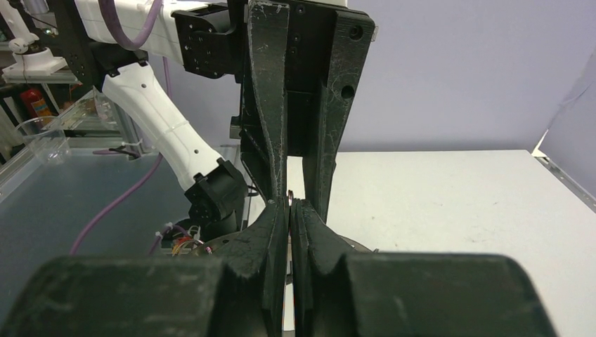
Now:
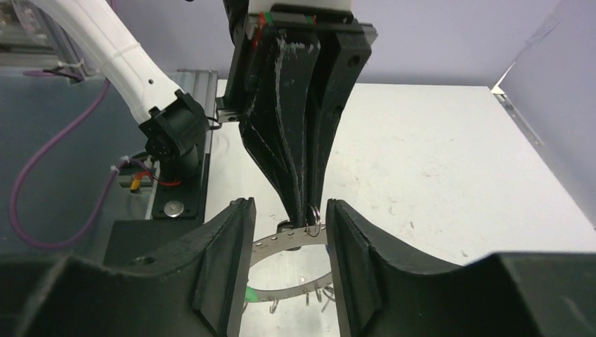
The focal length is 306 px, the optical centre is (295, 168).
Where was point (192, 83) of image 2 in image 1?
[233, 155]
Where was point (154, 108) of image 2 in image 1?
[199, 174]
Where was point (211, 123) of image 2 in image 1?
[250, 190]
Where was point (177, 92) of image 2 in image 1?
[219, 160]
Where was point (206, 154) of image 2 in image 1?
[244, 221]
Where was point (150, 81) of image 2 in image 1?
[195, 151]
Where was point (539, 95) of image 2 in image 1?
[586, 156]
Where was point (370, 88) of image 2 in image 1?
[404, 156]
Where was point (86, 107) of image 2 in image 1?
[139, 179]
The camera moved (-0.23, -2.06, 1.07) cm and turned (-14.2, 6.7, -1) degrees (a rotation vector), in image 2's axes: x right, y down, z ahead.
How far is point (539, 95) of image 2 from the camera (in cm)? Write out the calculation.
In image 1: (586, 156)
Lens distortion: small
With the camera's turn undone = (586, 156) rotated by (14.2, -6.7, 1) degrees = (534, 87)
Shift in y = 87 − 95 = -8 px, too small to triangulate
Estimated depth ≈ 71.2 cm
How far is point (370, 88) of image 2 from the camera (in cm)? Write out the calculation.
In image 1: (404, 156)
Lens distortion: small
With the camera's turn undone = (404, 156) rotated by (14.2, -6.7, 1) degrees = (369, 81)
Shift in y = 81 − 88 = -7 px, too small to triangulate
Estimated depth ≈ 75.0 cm
